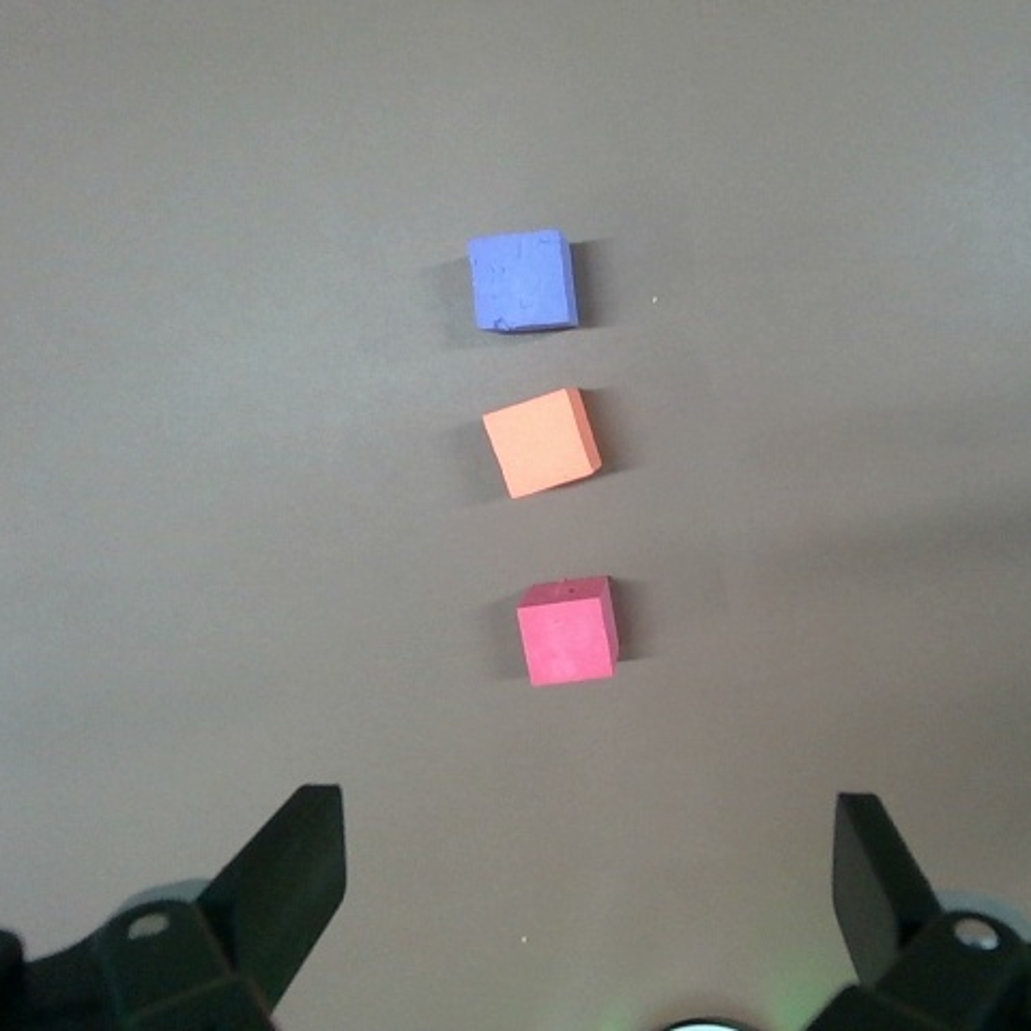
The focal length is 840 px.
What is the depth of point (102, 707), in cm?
66.9
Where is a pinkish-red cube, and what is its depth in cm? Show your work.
Location: (568, 634)
Endpoints: (520, 639), (615, 624)
Apparent size = sqrt((615 - 520)^2 + (639 - 624)^2) = 96 px
Physical size: about 6.8 cm
Distance from the camera = focal length * physical size / apparent size = 840 * 6.8 / 96 = 59.5 cm
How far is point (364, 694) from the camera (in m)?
0.661
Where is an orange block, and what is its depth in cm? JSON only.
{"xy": [542, 443], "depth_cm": 55.5}
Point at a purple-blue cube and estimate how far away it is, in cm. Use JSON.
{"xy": [525, 282], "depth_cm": 54.2}
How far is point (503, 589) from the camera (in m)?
0.641
